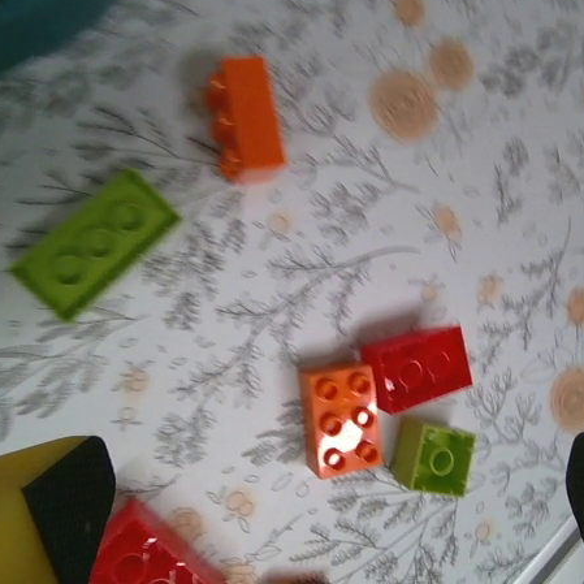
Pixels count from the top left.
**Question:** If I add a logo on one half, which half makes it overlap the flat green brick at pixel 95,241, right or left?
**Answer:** left

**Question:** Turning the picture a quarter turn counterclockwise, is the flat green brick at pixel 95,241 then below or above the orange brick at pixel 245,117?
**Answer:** below

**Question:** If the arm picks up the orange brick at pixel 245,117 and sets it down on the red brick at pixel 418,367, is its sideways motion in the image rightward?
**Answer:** yes

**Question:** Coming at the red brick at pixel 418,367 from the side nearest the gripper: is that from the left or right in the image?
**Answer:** left

